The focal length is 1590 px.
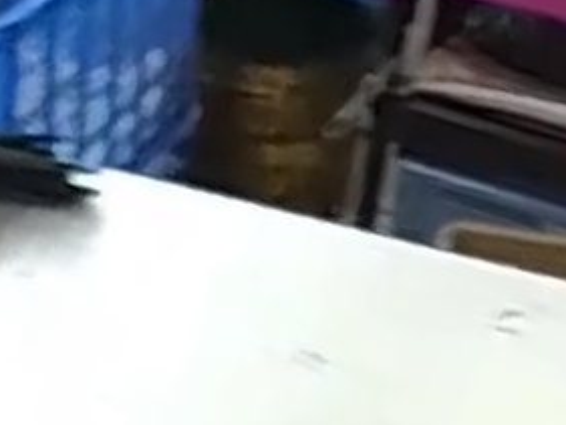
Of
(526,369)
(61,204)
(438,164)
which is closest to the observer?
(526,369)

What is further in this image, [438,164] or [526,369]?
[438,164]

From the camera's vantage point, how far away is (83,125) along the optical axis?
1741 mm

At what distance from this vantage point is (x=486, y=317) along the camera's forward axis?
666 mm

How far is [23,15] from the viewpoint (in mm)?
1475

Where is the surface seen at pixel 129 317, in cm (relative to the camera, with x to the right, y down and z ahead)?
(-6.3, 4.3, 65.1)

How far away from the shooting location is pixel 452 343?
65.2 cm

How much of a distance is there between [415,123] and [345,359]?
1084mm

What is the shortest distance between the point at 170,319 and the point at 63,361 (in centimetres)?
5.6

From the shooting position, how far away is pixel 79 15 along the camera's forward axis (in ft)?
5.280

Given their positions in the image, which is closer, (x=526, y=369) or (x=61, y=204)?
(x=526, y=369)

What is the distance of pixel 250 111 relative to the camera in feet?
7.613

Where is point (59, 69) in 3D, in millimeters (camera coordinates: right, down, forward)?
(-228, -146, 1620)

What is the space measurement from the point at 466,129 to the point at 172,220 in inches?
40.46

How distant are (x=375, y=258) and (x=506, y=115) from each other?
1019mm

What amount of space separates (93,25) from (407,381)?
3.554 ft

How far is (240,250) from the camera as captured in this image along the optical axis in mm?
700

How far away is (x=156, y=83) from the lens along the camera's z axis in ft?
6.330

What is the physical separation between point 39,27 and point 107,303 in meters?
0.921

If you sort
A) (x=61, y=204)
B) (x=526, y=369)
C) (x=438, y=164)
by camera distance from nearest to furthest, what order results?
(x=526, y=369) → (x=61, y=204) → (x=438, y=164)

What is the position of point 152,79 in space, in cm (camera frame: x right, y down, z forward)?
(-15.8, -16.0, 191.7)

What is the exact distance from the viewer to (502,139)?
5.622 ft
